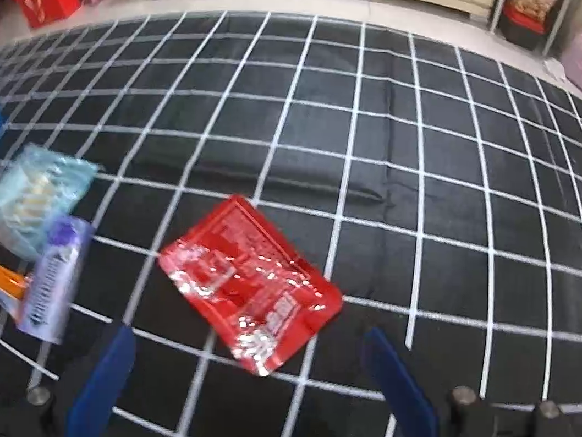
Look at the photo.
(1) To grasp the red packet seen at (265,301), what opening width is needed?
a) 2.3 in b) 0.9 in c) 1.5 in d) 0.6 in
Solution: a
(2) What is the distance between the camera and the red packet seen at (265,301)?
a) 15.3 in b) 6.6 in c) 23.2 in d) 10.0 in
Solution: b
